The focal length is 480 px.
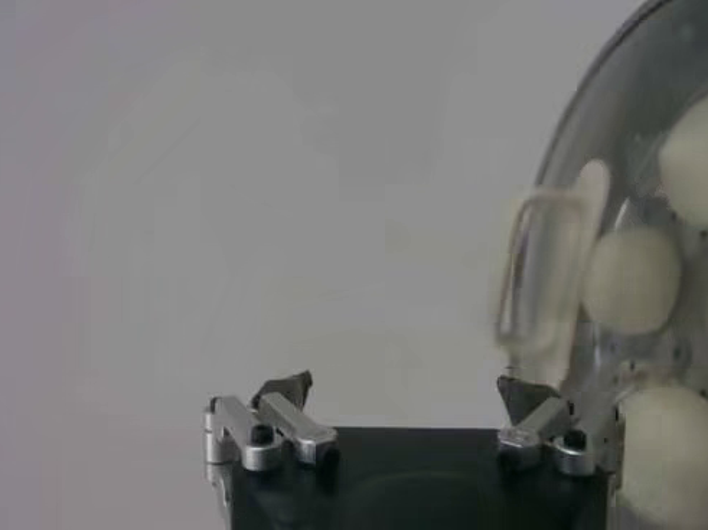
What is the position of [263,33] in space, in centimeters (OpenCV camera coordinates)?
(-9.4, -24.1, 50.1)

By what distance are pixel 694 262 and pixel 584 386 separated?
0.413 ft

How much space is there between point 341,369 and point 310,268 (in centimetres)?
13.3

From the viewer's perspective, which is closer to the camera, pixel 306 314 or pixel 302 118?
pixel 302 118

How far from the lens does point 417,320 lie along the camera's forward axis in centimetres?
57.2

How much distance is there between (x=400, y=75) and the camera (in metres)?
0.509

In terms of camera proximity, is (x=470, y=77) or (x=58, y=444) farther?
(x=58, y=444)

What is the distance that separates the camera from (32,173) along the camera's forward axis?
529 millimetres

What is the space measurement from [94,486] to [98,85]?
1.556ft

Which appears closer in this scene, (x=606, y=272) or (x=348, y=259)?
(x=606, y=272)

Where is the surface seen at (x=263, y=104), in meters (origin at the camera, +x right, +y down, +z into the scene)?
(-0.096, -0.171, 0.514)

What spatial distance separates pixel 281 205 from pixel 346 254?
0.300ft

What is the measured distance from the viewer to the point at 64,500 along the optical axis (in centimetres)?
60.9

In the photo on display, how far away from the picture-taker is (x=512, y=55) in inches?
19.89

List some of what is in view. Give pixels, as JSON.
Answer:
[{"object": "cover", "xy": [609, 216]}]

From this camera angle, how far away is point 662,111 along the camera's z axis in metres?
0.291

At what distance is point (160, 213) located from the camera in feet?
1.757

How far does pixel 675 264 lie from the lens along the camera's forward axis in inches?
10.44
